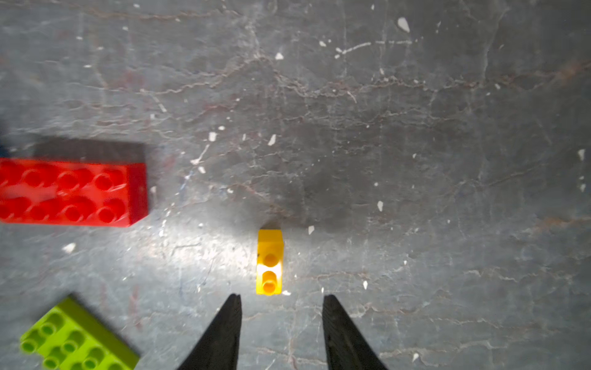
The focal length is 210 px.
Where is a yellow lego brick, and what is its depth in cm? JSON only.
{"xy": [269, 257], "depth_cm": 11.9}
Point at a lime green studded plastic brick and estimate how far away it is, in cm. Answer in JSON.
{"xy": [74, 343], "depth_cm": 12.9}
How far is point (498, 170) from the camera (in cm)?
14.1
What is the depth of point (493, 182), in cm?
14.2
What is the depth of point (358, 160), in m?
0.131
